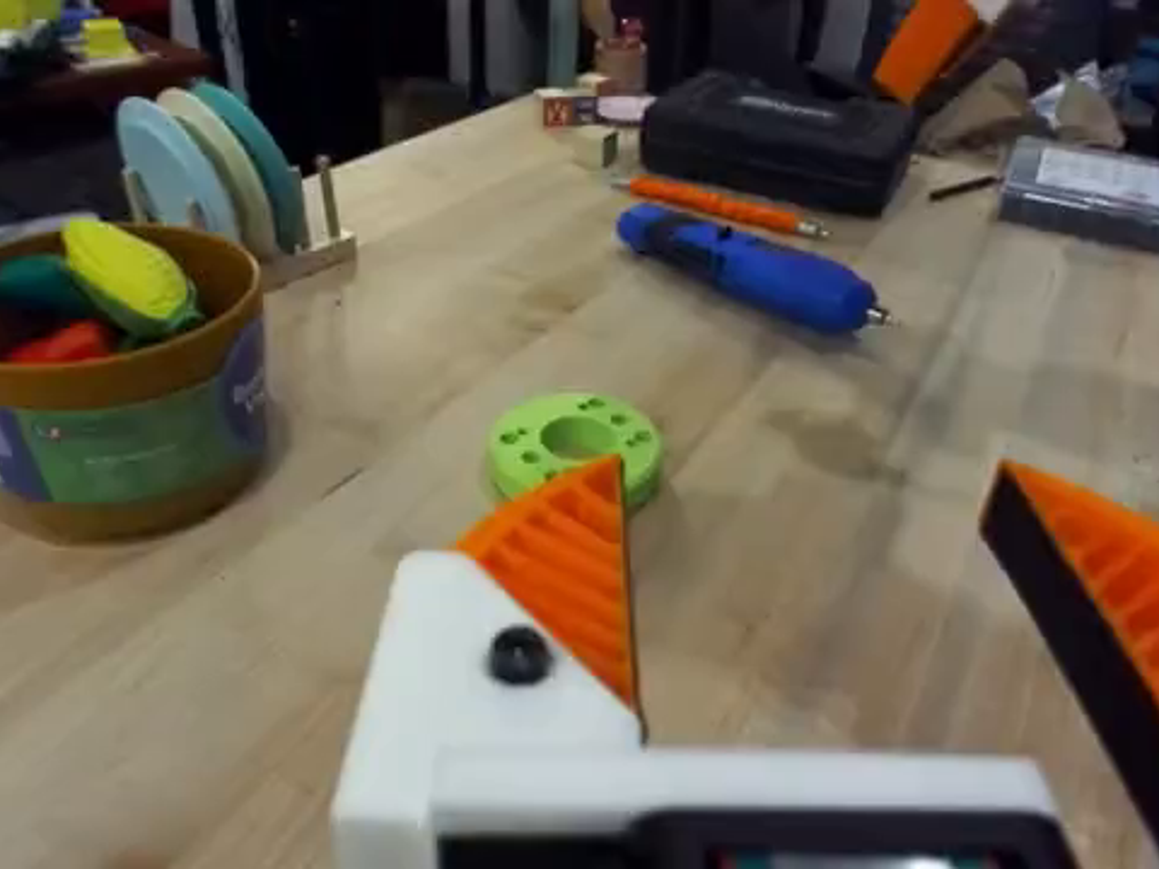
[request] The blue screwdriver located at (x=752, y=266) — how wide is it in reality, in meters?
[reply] 0.046 meters
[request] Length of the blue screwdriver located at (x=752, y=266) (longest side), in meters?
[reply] 0.206 meters
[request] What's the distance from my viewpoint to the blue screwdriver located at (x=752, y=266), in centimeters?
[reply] 59.6 centimeters
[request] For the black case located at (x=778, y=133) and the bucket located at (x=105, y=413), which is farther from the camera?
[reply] the black case
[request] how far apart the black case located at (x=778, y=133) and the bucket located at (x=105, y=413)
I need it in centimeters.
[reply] 60.5 centimeters
